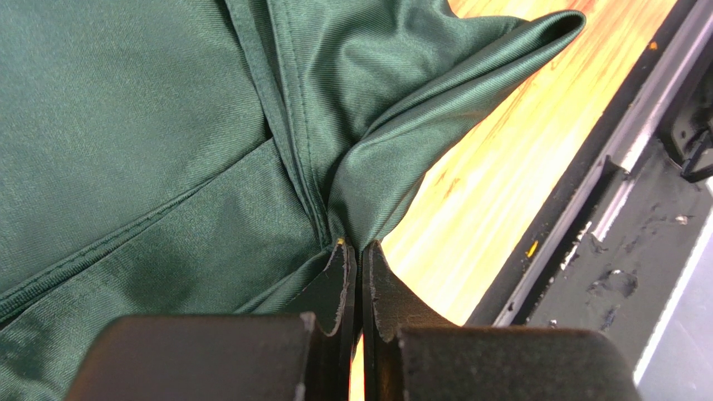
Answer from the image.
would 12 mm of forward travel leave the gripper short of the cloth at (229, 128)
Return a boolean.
true
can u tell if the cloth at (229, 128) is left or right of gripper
left
